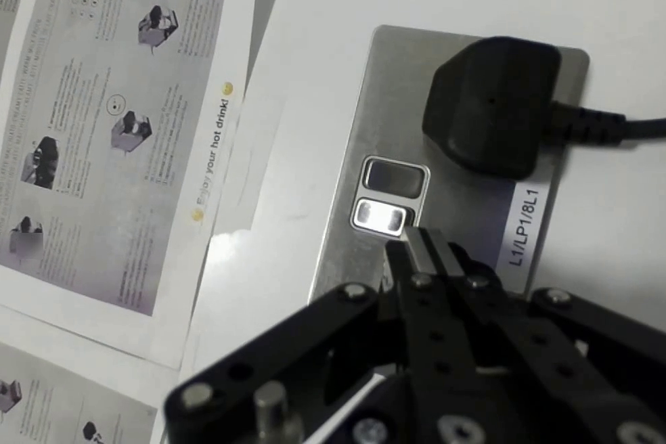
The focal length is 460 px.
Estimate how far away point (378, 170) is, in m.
0.203
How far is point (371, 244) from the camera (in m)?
0.203
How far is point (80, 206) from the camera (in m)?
0.244
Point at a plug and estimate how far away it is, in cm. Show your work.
Position in the image: (487, 113)
Opposite edges: (476, 171), (503, 37)
Span in pixels = √((503 − 476)² + (171 − 37)²) = 137 px
Physical span ≈ 4.9 cm
Distance from the camera = focal length × physical span / span in pixels = 460 × 4.9 / 137 = 16.5 cm
